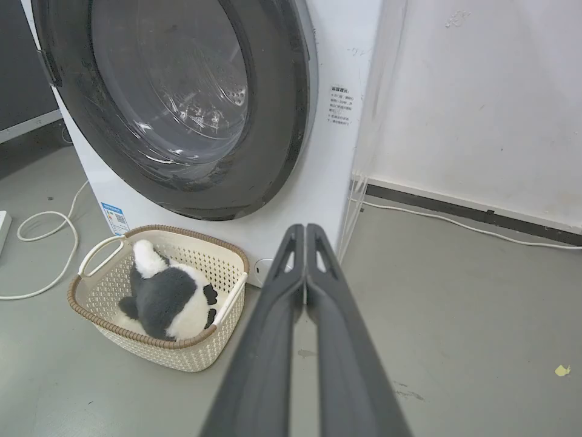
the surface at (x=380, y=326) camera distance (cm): 66
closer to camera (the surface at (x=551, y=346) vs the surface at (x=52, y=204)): surface at (x=551, y=346)
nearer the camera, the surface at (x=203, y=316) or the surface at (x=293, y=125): surface at (x=293, y=125)
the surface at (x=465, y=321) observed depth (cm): 67
